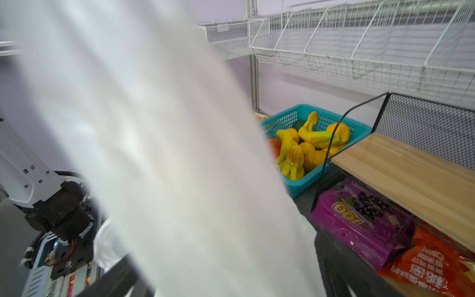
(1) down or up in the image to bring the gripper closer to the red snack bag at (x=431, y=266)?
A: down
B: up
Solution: A
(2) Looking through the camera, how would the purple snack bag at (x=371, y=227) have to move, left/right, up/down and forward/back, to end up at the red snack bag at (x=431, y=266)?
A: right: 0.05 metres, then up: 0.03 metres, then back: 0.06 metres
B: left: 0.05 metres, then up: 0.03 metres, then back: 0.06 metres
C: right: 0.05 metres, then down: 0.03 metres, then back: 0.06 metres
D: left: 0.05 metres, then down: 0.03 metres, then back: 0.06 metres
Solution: C
